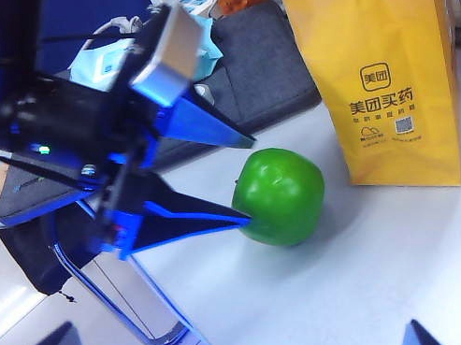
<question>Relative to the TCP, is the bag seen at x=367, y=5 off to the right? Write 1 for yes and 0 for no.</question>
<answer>1</answer>
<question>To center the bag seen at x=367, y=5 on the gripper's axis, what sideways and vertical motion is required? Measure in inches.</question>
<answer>2.3 inches to the right, 1.1 inches up</answer>
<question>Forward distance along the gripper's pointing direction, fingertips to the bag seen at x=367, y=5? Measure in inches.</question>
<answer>about 8.3 inches</answer>
